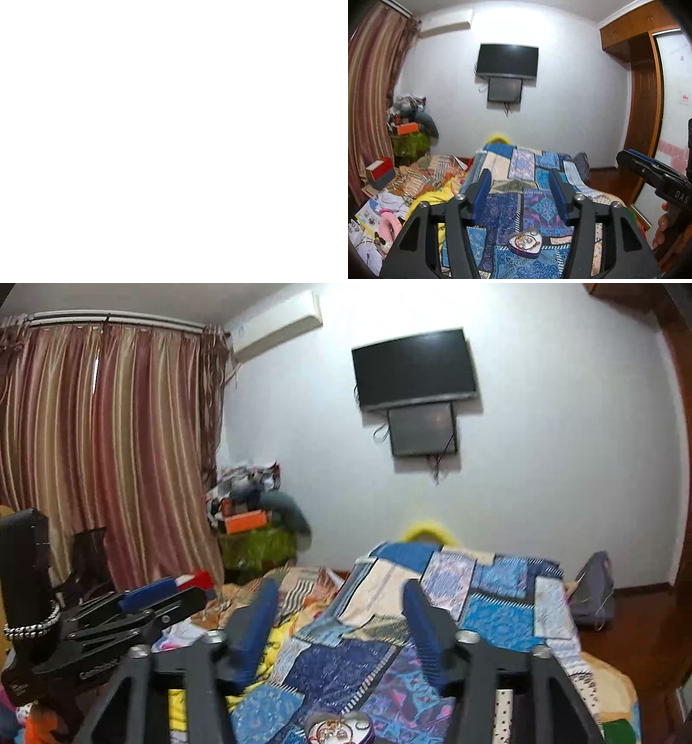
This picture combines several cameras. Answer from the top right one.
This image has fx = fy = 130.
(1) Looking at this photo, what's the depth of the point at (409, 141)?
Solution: I'd say 1102 millimeters.
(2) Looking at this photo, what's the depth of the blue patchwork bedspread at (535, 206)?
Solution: I'd say 463 millimeters.
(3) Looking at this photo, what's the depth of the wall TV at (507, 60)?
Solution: I'd say 1366 millimeters.
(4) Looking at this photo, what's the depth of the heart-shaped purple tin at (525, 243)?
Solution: I'd say 278 millimeters.
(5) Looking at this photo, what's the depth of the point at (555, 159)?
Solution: I'd say 991 millimeters.
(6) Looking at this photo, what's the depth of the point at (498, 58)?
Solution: I'd say 1351 millimeters.
